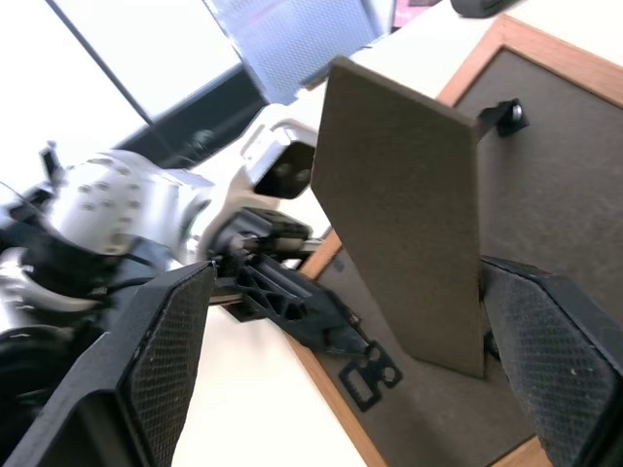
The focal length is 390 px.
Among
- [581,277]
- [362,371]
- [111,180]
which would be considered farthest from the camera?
[111,180]

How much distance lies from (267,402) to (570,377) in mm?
268

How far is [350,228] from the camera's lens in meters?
0.110

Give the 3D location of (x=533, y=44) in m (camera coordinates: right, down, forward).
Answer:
(0.081, -0.067, 0.135)

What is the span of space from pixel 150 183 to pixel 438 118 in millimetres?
215

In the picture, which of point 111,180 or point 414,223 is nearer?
point 414,223

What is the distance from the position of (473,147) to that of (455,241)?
2.5cm

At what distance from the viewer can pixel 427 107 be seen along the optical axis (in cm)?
7.6

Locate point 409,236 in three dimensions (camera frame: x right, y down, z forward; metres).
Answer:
(0.027, 0.001, 0.100)

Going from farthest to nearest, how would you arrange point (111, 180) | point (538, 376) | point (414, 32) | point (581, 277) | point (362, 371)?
1. point (414, 32)
2. point (111, 180)
3. point (362, 371)
4. point (581, 277)
5. point (538, 376)

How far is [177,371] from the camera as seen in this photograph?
0.074 metres

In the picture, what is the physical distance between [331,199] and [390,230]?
0.060ft

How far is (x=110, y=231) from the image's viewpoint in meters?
0.243

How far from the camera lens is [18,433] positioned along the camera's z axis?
256 millimetres

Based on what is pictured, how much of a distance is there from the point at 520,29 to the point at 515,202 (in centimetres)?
6.4

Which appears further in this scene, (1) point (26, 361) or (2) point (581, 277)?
(1) point (26, 361)

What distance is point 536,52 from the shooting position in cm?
13.4

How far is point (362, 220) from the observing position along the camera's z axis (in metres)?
0.104

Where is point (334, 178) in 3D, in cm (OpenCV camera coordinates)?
(0.7, -1.4, 10.0)

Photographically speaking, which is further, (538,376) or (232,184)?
(232,184)

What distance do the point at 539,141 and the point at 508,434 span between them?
3.97 inches

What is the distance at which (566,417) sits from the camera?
0.065 meters

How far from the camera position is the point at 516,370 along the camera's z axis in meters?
0.082
